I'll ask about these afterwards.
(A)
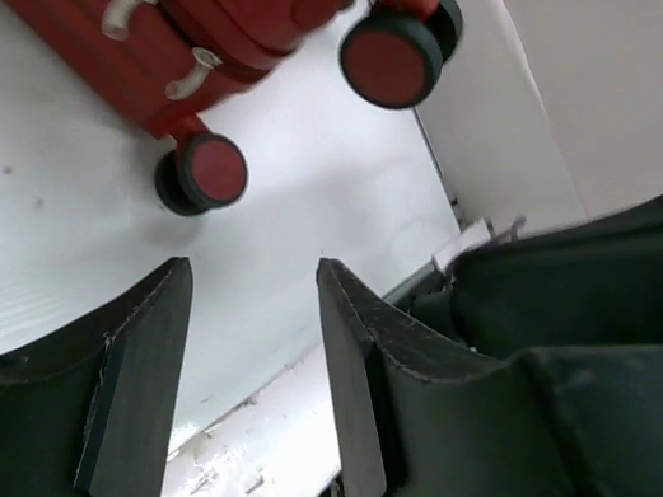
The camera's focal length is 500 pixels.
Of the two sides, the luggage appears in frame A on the left.
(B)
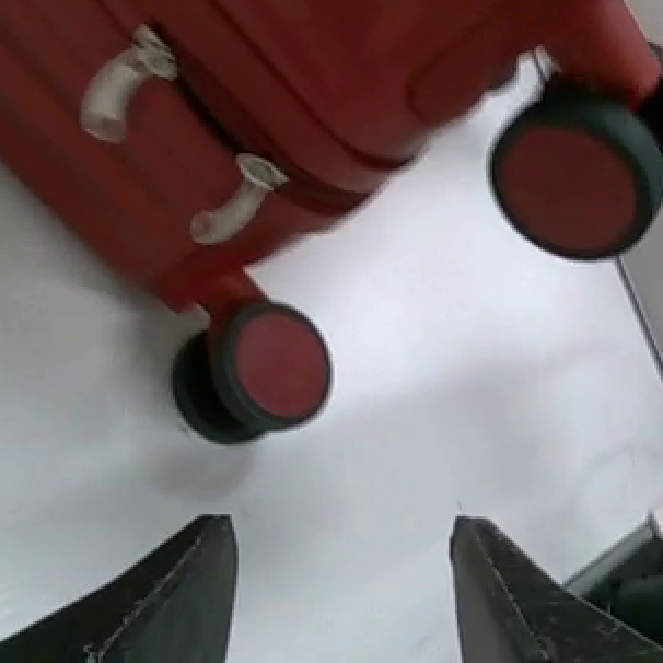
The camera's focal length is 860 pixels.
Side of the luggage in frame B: left.
